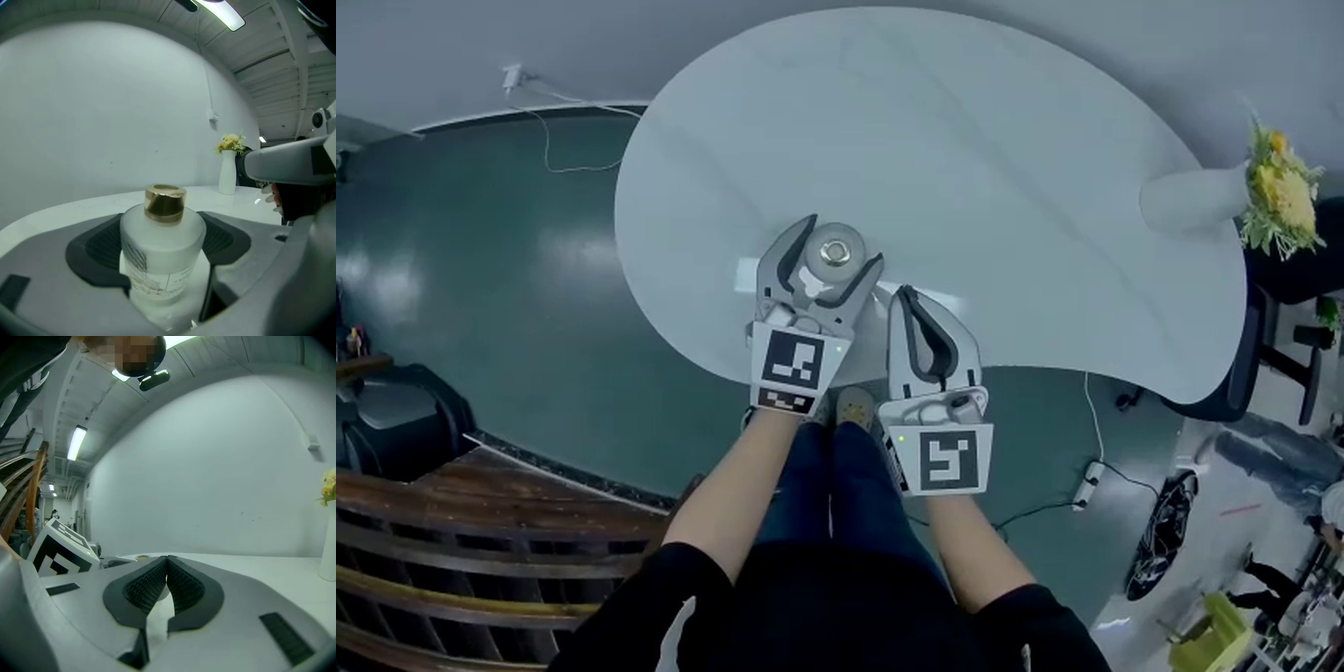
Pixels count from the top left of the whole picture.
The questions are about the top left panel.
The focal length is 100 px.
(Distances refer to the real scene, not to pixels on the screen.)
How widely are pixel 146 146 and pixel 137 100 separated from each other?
0.898ft

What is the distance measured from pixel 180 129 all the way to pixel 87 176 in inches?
24.03

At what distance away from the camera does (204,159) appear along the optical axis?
0.757 metres

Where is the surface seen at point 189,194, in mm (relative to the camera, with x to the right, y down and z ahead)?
(114, 138, 501)

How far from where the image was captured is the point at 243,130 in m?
1.212

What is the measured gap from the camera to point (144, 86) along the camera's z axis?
1.604 feet

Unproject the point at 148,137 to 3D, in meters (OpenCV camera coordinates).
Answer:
(-0.107, -0.170, 0.528)

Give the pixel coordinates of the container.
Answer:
(163, 255)

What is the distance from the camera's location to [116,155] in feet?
1.470

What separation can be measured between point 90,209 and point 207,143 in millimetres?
845

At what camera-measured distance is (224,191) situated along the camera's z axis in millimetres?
498

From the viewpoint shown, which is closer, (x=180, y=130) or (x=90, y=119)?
(x=90, y=119)

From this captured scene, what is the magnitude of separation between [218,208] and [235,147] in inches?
12.89

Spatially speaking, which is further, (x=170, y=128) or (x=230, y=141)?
(x=170, y=128)

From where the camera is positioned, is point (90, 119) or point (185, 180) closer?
point (90, 119)

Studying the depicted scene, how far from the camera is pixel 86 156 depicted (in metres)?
0.376

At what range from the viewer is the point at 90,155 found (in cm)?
38.5

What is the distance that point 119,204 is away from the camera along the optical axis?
0.335 meters
